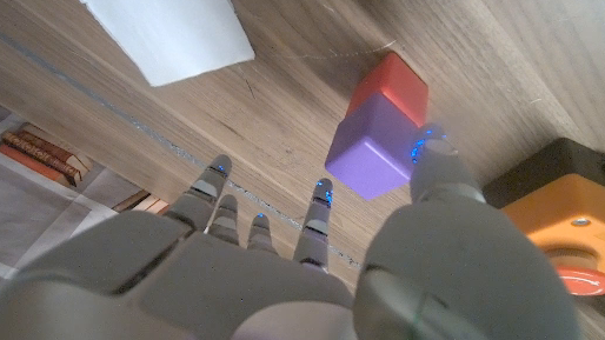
Tell me how far into the scene pixel (491, 117) sits, measured from the camera. Round it. ~8 inches
Tell me how far into the scene pixel (276, 228) sits, measured from the camera. Round it. ~19 inches
Tell me how far into the scene pixel (327, 95) sits, measured from the camera. Round it. ~9 inches
